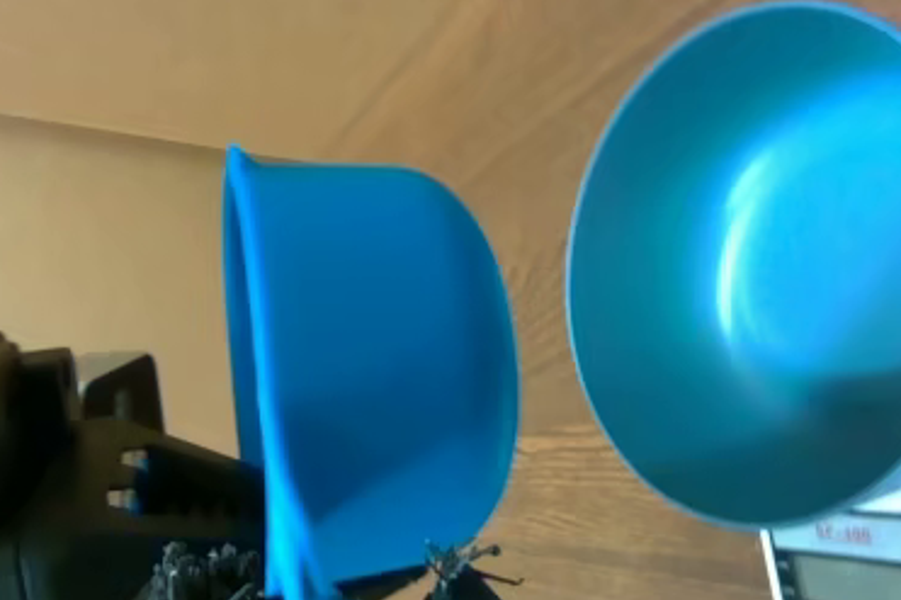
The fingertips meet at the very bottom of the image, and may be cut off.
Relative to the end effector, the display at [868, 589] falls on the right.
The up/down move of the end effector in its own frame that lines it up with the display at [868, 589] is 0.143 m down.
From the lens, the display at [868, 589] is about 0.289 m away.
